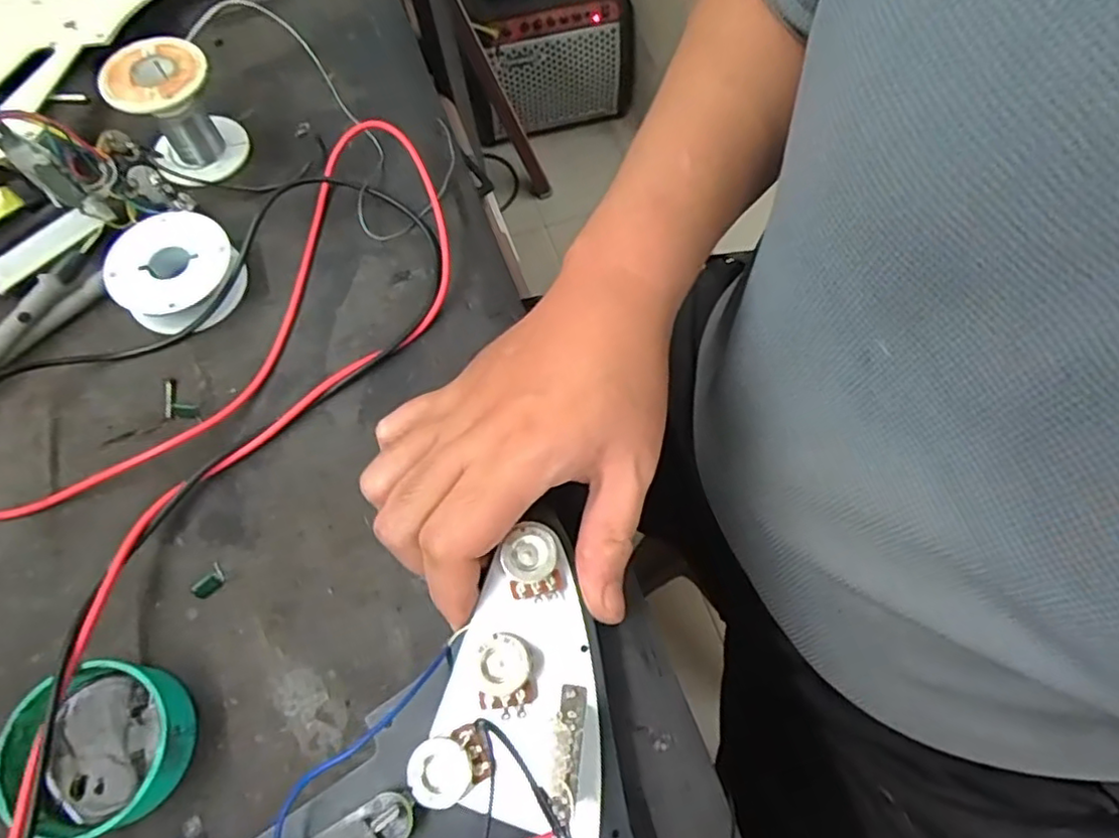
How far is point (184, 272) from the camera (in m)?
0.332
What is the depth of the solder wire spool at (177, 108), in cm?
36.3
